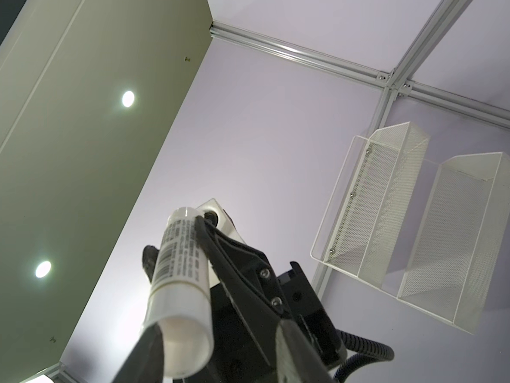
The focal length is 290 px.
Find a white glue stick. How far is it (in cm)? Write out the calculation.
Position in the image: (180, 294)
Endpoints: (150, 295), (209, 290)
Apparent size = √((209 - 150)² + (295 - 290)²) = 59 px
Physical size ≈ 2.2 cm
Depth = focal length · physical size / apparent size = 290 · 2.2 / 59 = 10.8 cm
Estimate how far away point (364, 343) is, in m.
0.18
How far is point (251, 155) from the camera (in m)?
0.83
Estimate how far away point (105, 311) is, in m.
0.81
